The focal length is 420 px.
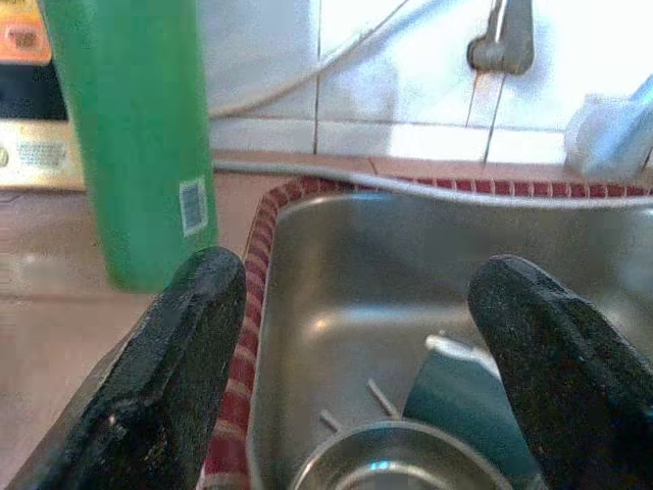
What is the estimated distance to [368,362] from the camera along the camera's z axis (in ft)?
1.237

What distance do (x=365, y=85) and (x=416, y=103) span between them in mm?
56

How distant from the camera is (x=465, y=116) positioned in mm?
429

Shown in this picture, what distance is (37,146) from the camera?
24.8 centimetres

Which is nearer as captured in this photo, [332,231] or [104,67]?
[104,67]

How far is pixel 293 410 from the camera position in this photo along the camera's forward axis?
1.024 ft

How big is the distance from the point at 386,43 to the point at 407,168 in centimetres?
12.0

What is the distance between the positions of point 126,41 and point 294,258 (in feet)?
0.689

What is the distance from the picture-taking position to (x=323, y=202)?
360 mm

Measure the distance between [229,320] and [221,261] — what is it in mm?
14

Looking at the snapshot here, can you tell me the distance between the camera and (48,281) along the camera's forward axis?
21.1 centimetres

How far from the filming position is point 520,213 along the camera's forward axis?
0.384m

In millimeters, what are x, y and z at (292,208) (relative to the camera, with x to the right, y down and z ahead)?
(-30, -28, 337)

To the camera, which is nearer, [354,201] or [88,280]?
[88,280]

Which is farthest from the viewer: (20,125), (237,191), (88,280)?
(237,191)

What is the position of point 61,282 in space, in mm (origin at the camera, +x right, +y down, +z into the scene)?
(-137, 20, 211)

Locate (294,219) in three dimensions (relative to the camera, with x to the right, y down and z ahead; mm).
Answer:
(-28, -19, 336)

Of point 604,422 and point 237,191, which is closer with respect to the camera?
point 604,422

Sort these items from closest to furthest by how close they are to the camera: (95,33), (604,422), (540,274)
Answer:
(604,422)
(540,274)
(95,33)

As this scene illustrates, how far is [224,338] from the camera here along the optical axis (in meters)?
0.087

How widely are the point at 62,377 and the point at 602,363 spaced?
0.176m

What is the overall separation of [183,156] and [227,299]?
0.119m

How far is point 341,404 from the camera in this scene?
0.338 metres
